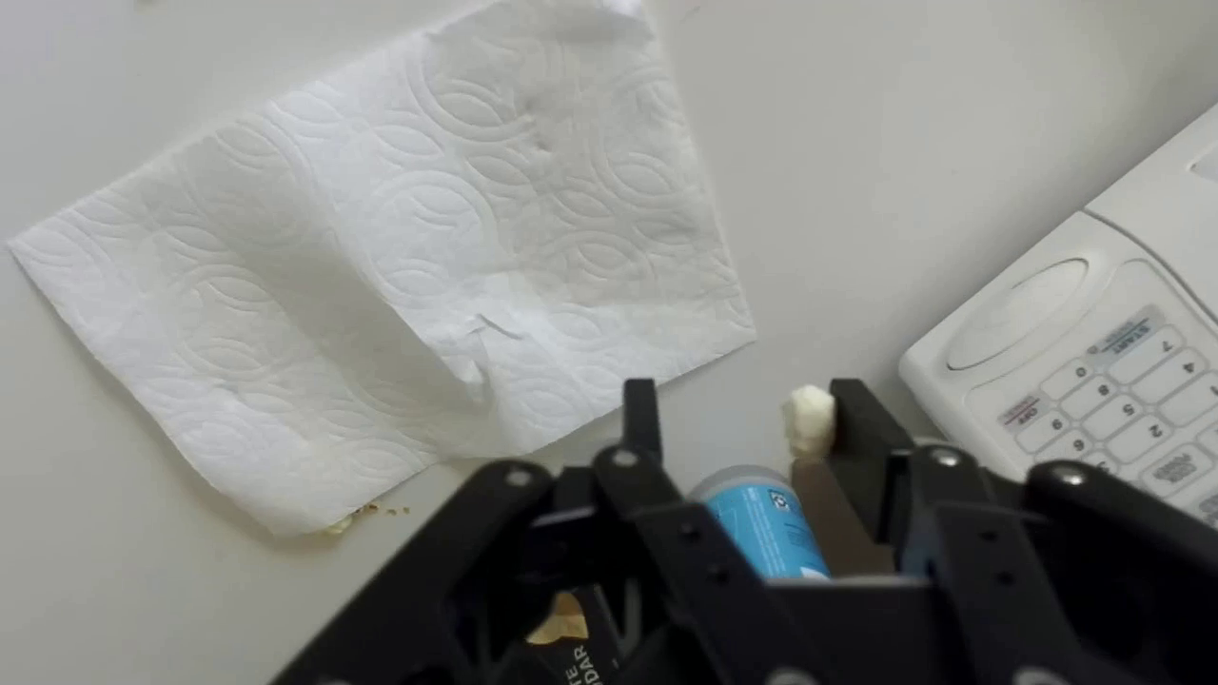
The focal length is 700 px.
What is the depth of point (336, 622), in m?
0.087
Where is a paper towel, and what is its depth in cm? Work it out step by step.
Position in the image: (374, 286)
Edges: (139, 401), (689, 137)
Size in pixels = sqrt((689 - 139)^2 + (401 - 137)^2) = 610 px
Real size ≈ 27.5 cm
Distance from the camera = focal length * real size / size in pixels = 700 * 27.5 / 610 = 31.6 cm
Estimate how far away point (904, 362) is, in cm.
32.5
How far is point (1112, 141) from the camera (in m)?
0.298
